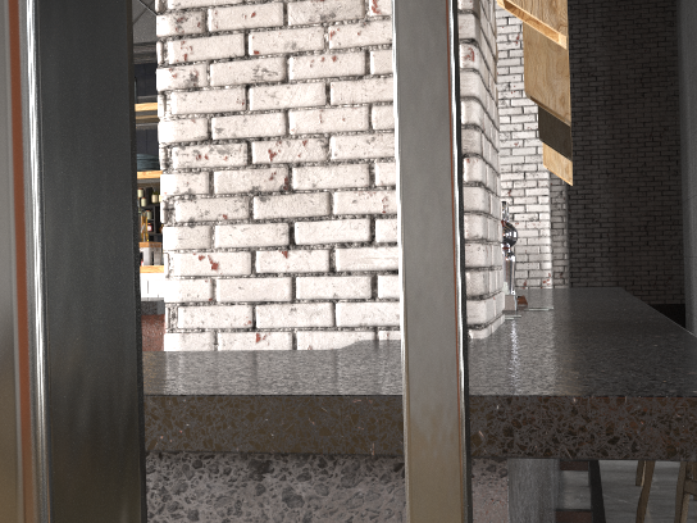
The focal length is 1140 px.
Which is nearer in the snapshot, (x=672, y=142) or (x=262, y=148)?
(x=262, y=148)

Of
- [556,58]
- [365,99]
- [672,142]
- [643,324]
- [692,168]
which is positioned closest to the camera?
[365,99]

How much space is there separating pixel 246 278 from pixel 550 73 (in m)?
1.14

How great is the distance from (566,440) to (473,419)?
5.0 inches

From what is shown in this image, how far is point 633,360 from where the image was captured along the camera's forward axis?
2.08 meters

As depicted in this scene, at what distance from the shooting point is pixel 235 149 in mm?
2870

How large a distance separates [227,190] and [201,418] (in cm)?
128

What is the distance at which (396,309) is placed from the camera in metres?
2.80

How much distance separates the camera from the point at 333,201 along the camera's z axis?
2830mm

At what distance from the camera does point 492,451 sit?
159 cm

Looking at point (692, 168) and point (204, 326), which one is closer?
point (204, 326)

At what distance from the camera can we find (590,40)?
16.4 m

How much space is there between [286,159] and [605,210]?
1404cm

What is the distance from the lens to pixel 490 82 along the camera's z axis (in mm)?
3187

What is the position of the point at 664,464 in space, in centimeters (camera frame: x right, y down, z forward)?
(190, 123, 708)

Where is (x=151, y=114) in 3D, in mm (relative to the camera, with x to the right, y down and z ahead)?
(-1736, -1297, 9930)

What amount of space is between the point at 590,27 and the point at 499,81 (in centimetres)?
723

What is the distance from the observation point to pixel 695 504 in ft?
19.5

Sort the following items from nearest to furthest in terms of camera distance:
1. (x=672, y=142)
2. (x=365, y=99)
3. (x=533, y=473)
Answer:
(x=533, y=473) < (x=365, y=99) < (x=672, y=142)

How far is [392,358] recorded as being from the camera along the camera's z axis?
2.25 meters

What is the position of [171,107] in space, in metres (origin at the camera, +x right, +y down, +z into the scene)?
(-0.46, -0.40, 2.91)

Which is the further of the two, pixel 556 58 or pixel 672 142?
pixel 672 142

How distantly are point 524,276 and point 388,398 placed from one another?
8.22 m
